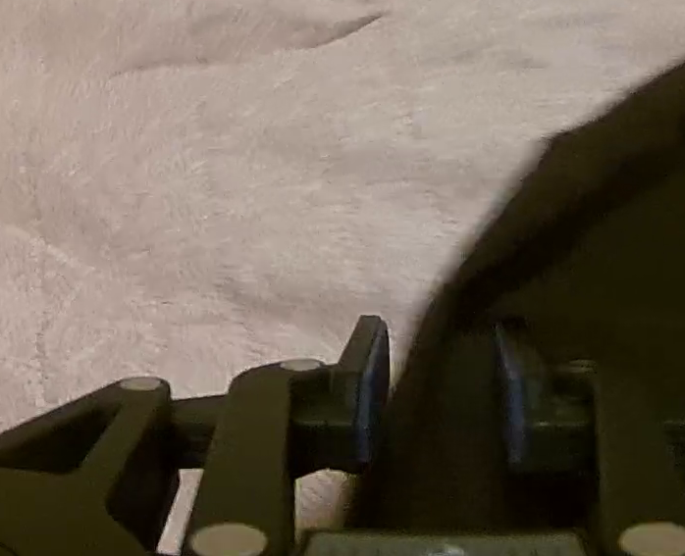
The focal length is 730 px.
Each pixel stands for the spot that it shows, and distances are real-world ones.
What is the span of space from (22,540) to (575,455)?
7.3cm

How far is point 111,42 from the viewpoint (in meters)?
0.267

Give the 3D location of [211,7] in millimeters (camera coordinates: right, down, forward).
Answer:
(-52, -101, 263)

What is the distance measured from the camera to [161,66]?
25.7cm

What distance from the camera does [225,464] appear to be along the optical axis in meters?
0.082

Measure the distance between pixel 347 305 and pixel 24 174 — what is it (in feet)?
0.455

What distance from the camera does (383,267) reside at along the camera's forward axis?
204 millimetres

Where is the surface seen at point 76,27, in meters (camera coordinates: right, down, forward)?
(-0.113, -0.098, 0.275)

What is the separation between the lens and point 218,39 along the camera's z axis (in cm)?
25.6

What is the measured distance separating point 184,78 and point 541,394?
189 mm

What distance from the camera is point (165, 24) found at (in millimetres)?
265

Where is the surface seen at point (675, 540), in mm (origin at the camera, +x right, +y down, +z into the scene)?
(30, 26, 61)

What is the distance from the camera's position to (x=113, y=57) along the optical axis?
0.868ft

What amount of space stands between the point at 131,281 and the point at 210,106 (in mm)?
66

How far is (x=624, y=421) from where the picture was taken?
0.286ft

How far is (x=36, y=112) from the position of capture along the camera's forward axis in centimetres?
26.3
